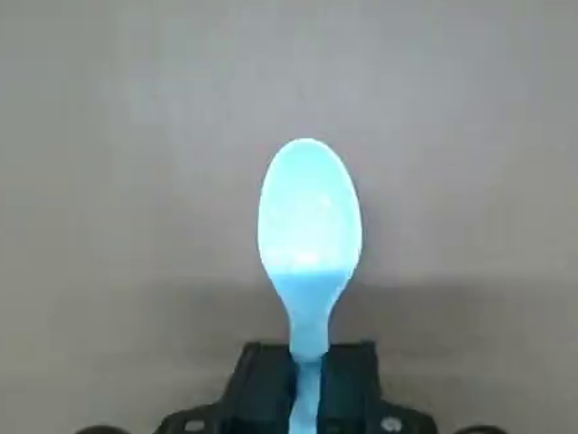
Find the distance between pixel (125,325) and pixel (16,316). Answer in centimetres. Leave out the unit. 4.7
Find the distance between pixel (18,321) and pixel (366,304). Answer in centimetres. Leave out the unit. 14.7
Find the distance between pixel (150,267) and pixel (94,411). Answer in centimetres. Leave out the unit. 6.6
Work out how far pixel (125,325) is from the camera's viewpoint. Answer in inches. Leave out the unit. 8.6
